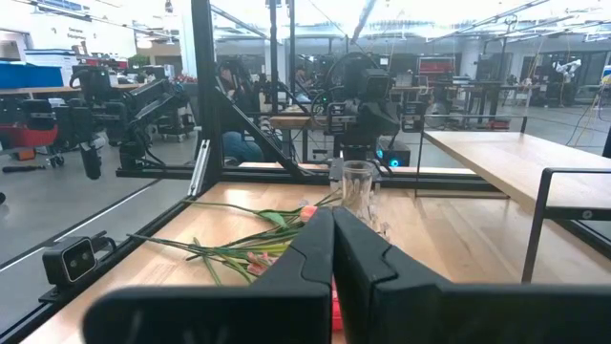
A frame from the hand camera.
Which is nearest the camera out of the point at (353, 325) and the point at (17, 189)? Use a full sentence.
Of the point at (353, 325) and the point at (17, 189), the shallower in depth is the point at (353, 325).
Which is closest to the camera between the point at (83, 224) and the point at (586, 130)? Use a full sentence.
When the point at (83, 224) and the point at (586, 130) are compared by distance to the camera, the closer is the point at (83, 224).
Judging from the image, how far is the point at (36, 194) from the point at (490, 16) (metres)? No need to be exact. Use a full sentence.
The straight-line distance between the point at (36, 194) and the point at (490, 16) is 5.3 m.
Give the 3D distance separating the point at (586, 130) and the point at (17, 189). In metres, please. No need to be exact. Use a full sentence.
Taking depth into account, the point at (586, 130) and the point at (17, 189) are 6.2 m apart.
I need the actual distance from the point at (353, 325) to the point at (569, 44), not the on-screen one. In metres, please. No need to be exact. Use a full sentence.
The distance from the point at (353, 325) to the point at (569, 44) is 5.3 m.
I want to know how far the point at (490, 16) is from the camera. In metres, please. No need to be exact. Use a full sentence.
The distance from the camera to the point at (490, 16) comes out to 3.8 m.
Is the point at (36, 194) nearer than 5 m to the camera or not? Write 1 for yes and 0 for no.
1
